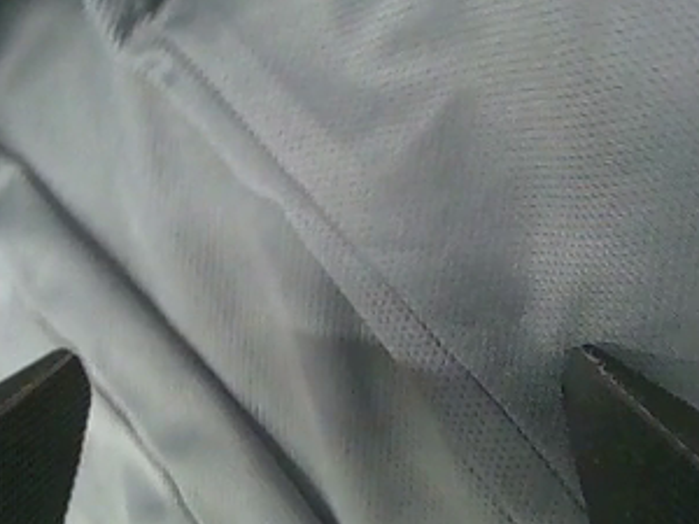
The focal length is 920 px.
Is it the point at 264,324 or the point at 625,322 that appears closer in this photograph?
the point at 625,322

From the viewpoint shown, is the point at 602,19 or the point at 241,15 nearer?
the point at 602,19

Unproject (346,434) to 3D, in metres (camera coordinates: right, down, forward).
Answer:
(-0.001, 0.032, 0.172)

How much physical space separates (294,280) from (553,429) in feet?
0.18

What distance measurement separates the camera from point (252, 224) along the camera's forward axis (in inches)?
6.86

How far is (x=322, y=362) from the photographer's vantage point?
0.563ft

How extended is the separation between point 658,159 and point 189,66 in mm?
88

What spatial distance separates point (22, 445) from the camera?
0.12 metres

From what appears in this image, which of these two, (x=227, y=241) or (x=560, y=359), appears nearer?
(x=560, y=359)

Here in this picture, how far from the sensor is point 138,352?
0.19 m

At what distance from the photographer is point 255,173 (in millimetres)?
170

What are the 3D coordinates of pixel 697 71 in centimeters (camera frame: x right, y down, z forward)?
(4.9, -2.7, 12.9)

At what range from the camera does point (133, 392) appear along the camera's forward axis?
7.59 inches

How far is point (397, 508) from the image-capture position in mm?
170

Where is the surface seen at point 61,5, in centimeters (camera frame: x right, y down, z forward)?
(-5.9, -5.3, 18.8)

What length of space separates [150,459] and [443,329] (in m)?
0.08

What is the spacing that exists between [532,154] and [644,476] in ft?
0.17

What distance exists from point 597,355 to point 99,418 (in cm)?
11.1

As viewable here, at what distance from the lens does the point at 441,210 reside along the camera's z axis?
15.3 cm

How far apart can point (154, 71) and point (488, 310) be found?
80mm

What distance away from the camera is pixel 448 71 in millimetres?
147
